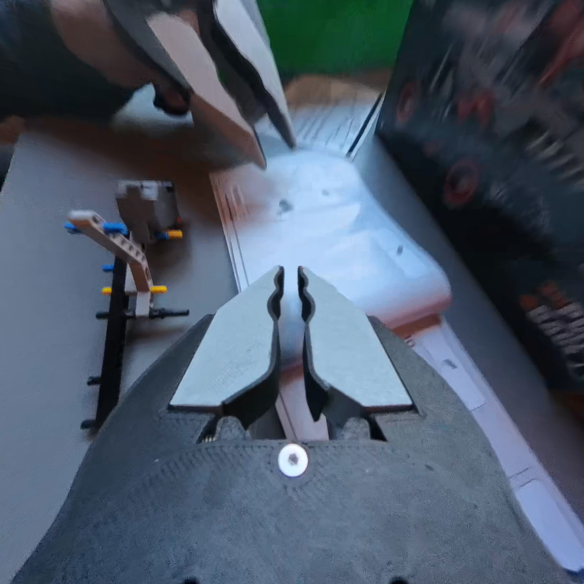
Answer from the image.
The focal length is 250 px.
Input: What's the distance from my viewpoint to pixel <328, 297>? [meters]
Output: About 0.107 meters.
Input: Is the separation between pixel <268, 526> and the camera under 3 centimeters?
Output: no
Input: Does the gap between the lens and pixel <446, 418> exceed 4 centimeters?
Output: yes
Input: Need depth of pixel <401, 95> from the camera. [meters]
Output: Close to 0.207 meters.
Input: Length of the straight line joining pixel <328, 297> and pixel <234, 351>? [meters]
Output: roughly 0.047 meters
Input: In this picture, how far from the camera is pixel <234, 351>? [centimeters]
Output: 7.9 centimeters, roughly.
